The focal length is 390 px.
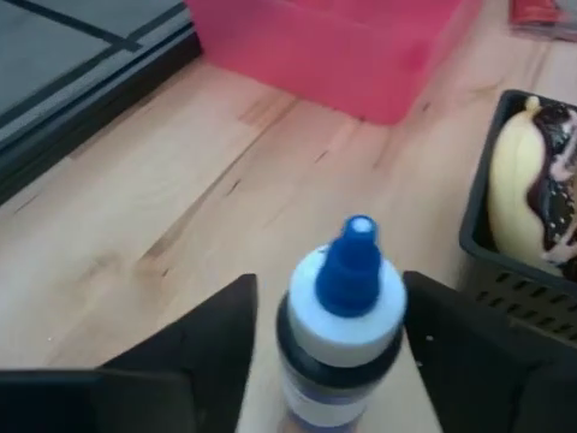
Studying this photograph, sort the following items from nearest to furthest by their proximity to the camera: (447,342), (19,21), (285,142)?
(447,342), (285,142), (19,21)

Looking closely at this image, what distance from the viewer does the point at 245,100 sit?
0.288 m

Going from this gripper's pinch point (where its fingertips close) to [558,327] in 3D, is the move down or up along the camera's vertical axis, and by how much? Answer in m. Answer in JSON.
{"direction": "down", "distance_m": 0.029}

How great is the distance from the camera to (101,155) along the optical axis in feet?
0.832

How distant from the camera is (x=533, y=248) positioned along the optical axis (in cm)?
15.2

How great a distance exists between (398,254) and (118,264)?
0.483 ft

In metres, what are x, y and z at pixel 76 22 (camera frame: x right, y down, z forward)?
(-1.150, -1.053, 2.132)

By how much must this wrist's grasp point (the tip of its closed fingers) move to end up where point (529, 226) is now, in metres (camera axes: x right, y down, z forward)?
(0.083, -0.016, 0.042)

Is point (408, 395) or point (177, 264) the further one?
point (177, 264)

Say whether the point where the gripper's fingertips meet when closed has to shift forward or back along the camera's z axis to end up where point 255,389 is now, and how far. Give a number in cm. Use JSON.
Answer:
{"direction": "forward", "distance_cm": 5.7}

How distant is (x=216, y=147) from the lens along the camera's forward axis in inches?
10.13

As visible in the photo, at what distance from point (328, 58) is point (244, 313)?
0.204 meters

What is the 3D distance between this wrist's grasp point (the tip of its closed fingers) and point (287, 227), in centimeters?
11.0

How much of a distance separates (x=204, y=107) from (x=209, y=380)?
9.71 inches

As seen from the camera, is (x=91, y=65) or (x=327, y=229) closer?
(x=327, y=229)

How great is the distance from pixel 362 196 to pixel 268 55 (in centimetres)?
12.3

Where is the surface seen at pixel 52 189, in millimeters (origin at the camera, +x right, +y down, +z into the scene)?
(-142, -16, 236)

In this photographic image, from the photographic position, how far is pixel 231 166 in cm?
24.7

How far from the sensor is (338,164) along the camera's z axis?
247 millimetres

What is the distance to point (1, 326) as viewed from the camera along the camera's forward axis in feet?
0.605

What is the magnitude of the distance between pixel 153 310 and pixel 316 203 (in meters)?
0.105

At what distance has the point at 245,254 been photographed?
0.208 meters

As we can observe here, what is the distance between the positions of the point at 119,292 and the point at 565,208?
0.202 m

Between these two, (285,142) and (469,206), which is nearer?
(469,206)

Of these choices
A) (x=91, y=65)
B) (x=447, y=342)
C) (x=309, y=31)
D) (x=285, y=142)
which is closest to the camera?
(x=447, y=342)

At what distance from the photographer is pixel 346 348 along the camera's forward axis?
0.079 m

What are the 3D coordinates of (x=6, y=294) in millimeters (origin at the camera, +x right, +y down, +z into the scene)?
(-140, 39, 195)
